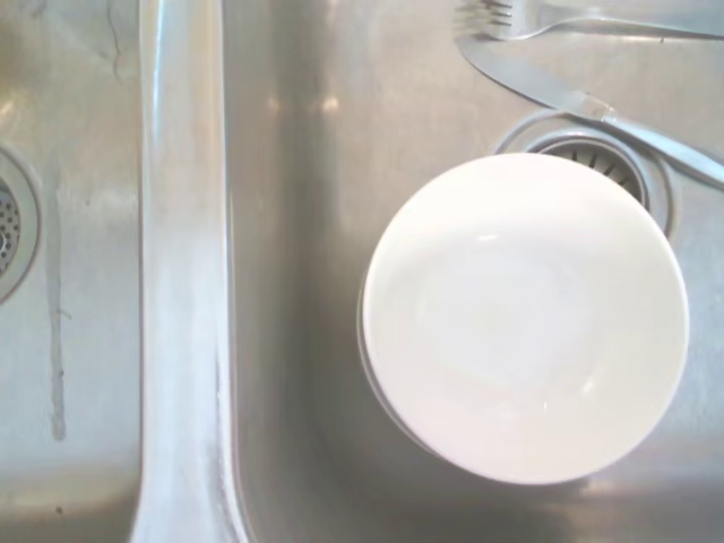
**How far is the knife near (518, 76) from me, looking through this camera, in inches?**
17.1 inches

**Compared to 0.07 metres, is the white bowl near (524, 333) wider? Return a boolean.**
true

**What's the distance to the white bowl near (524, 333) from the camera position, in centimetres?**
34.5 centimetres

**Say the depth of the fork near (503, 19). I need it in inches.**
17.2 inches

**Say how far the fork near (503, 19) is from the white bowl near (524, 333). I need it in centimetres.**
21.3 centimetres

